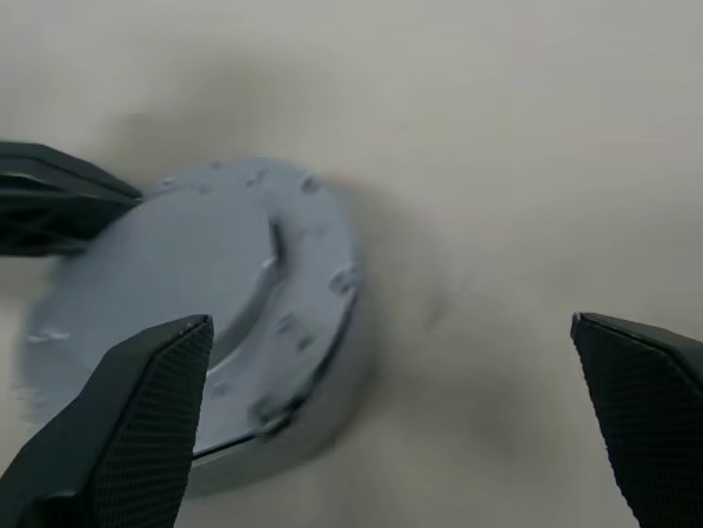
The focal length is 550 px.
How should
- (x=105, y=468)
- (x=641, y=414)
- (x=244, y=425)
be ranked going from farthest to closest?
(x=244, y=425) → (x=641, y=414) → (x=105, y=468)

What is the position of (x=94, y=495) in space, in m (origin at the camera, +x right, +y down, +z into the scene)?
(-0.026, 0.024, 0.054)

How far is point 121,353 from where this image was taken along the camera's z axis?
0.248ft

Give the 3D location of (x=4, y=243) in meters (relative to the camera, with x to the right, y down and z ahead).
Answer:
(-0.098, -0.006, 0.148)

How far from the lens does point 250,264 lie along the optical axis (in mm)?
133

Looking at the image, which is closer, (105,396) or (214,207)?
(105,396)

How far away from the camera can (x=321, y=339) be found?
0.12 metres

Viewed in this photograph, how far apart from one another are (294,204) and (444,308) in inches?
2.13

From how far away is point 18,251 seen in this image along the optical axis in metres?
0.15

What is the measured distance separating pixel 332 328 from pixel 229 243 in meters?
0.04

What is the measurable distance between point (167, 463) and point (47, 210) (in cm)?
10.0

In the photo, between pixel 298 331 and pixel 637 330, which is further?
pixel 298 331

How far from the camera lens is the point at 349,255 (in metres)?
0.13

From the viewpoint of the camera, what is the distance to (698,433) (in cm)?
6.7

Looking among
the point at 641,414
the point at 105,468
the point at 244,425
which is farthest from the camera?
the point at 244,425

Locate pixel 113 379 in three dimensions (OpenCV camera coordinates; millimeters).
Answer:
(-31, 15, 69)

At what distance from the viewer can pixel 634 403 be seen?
0.08 m

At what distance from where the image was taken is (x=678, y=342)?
8.0 centimetres

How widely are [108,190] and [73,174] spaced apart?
1.1 centimetres

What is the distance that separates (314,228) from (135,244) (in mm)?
52

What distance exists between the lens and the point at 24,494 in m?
0.05

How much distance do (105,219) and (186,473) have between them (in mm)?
97

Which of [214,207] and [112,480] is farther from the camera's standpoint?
[214,207]
